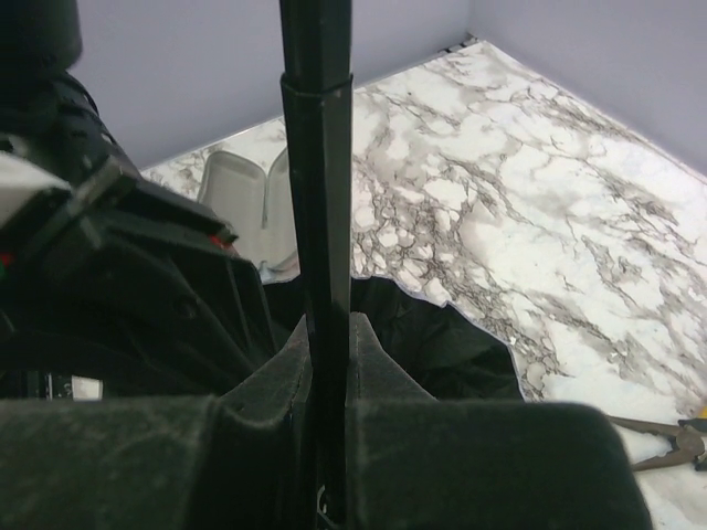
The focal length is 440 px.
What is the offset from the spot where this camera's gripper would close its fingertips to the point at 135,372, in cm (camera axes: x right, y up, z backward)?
(-7.6, -1.9, -1.0)

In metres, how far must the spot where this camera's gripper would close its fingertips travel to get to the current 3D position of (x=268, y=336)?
0.073

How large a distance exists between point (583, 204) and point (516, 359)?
0.214 metres

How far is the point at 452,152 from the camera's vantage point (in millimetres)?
564

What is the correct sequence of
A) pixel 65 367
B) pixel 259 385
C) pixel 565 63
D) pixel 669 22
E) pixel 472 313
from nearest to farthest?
pixel 259 385
pixel 65 367
pixel 472 313
pixel 669 22
pixel 565 63

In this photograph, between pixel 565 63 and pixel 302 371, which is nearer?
pixel 302 371

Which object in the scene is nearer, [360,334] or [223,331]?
[360,334]

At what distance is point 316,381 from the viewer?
9.1cm

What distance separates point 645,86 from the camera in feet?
1.707

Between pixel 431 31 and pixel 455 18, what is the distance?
0.163ft

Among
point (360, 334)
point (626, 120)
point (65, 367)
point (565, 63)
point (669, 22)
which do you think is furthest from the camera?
point (565, 63)

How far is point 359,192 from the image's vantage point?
21.27 inches

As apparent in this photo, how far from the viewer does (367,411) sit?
0.034 meters

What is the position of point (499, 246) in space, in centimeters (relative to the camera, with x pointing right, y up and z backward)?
(15.4, 2.2, -46.7)

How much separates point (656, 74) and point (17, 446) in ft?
2.126

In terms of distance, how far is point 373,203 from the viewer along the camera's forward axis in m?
0.527

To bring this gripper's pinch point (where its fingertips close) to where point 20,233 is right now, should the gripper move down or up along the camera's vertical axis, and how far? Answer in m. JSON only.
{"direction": "up", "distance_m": 0.030}

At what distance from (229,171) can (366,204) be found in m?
0.178

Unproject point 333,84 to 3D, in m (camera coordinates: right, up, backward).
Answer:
(-0.003, 0.023, -0.054)

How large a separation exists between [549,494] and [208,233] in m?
0.182

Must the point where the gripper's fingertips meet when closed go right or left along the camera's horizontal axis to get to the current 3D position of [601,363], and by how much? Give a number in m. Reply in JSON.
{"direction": "right", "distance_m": 0.223}

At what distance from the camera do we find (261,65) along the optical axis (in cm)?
64.1

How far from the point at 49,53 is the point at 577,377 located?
1.359ft

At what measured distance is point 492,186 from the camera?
52.2 cm

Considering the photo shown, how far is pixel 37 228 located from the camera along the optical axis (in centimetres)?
13.1

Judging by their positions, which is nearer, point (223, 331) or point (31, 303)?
point (31, 303)

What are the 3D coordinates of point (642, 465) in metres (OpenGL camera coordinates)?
(0.218, -0.151, -0.327)
